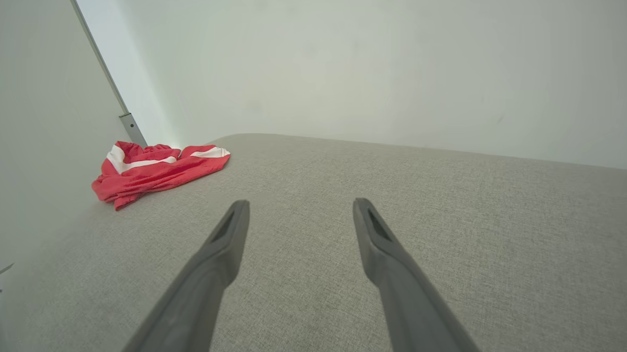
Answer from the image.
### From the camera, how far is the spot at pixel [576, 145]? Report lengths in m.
Looks like 0.417 m.

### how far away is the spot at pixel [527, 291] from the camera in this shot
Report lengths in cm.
Estimated at 16.1 cm.

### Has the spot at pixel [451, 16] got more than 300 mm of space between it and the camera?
yes

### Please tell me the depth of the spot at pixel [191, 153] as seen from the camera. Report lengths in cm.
Roughly 47.8 cm.

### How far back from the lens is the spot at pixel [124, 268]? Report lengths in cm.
Roughly 26.2 cm.

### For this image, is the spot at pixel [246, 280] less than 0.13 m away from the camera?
no

